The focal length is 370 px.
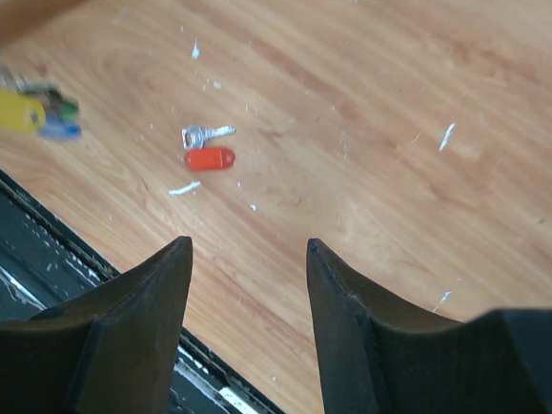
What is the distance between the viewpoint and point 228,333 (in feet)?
1.18

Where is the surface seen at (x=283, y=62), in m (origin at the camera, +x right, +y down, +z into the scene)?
(0.007, -0.139, 0.353)

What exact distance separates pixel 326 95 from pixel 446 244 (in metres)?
0.17

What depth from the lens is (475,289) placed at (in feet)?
1.09

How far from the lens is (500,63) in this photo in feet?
1.08

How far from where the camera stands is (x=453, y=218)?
1.095ft

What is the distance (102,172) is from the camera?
0.38 metres

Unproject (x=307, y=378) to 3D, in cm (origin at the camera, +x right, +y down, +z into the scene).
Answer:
(2.9, 16.0, 35.0)

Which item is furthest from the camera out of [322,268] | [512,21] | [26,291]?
[26,291]

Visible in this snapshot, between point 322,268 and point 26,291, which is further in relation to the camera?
point 26,291

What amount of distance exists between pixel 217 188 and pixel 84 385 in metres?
0.31

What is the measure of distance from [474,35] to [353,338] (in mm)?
352

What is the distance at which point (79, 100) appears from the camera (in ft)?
1.25

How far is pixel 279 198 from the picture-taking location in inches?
13.92

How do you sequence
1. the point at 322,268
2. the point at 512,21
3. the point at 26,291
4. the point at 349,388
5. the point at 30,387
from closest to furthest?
the point at 30,387
the point at 349,388
the point at 322,268
the point at 512,21
the point at 26,291

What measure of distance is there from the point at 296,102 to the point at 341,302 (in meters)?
0.29

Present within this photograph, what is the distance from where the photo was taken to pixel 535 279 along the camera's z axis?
0.33 metres

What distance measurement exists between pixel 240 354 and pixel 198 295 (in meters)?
0.07

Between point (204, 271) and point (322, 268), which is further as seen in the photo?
point (204, 271)

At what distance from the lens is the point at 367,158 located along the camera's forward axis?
34.3 cm

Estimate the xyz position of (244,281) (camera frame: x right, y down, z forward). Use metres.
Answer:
(-0.030, 0.072, 0.358)

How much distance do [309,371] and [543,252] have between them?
0.23m

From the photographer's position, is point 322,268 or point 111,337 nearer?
point 111,337
